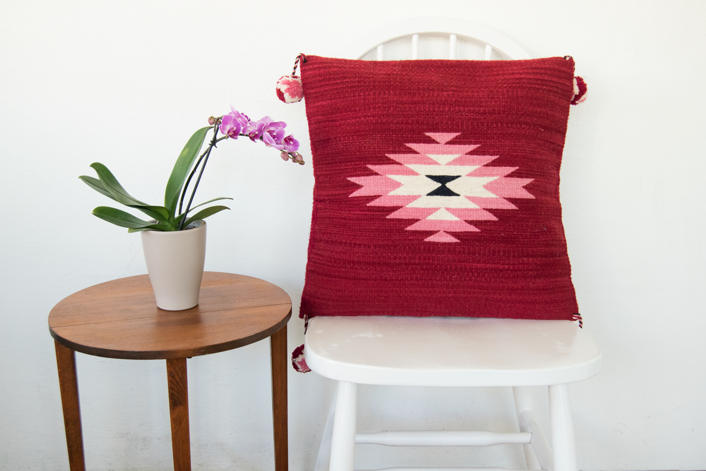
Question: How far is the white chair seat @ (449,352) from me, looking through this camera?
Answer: 836 mm

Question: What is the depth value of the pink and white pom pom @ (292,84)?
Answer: 1009 mm

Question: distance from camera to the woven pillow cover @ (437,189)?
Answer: 945 mm

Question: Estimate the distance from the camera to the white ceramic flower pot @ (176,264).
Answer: 880 mm

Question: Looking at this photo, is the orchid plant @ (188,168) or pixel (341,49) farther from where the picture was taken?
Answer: pixel (341,49)

